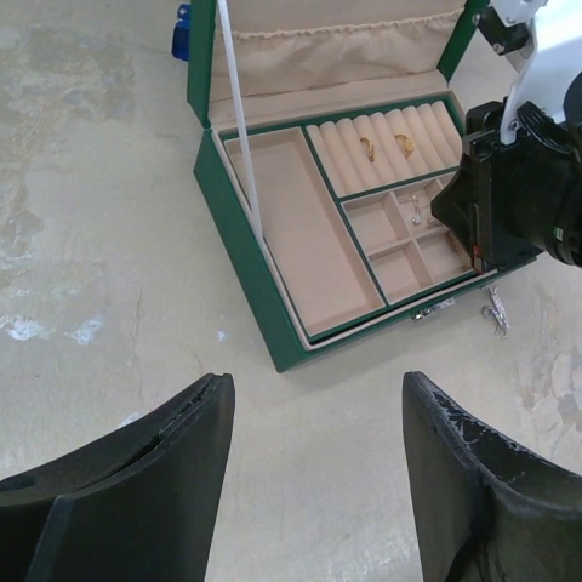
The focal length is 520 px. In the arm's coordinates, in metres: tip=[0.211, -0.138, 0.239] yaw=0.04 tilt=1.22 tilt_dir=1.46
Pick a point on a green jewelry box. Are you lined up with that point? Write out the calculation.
Green jewelry box: pixel (352, 109)
Going straight down, the gripper lands at: (204, 445)
Gap right in the image ≈ 0.081 m
Gap up in the image ≈ 0.251 m
Image right, in the arm's axes = (cos(yaw), sin(yaw)) = (cos(0.04), sin(0.04)) = (0.999, 0.040)
Image up, in the arm's axes = (-sin(yaw), cos(yaw)) = (-0.040, 0.999)
Move = gap right · image right + gap up · image up = 0.081 · (0.999, 0.040) + 0.251 · (-0.040, 0.999) = (0.071, 0.254) m
Goal = tip + move = (0.211, -0.138) + (0.071, 0.254) = (0.282, 0.116) m
Distance to move = √(0.071² + 0.254²) = 0.264 m
Lined up (within 0.02 m)? 0.264 ≥ 0.02, so no
